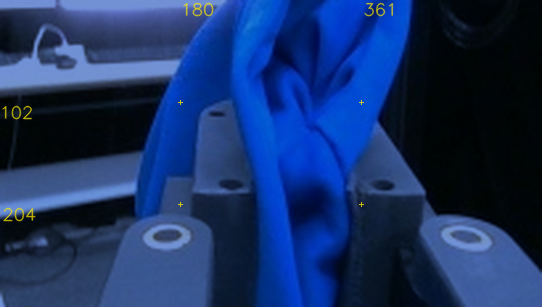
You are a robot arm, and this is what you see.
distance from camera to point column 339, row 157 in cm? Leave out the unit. 8.8
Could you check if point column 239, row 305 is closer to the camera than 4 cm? no
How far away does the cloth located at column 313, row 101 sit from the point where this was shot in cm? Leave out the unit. 9.7
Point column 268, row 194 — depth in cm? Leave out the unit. 8.1
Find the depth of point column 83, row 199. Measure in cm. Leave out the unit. 187.8
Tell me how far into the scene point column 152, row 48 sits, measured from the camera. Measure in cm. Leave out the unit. 179.5
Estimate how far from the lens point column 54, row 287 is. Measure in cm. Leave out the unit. 181.9
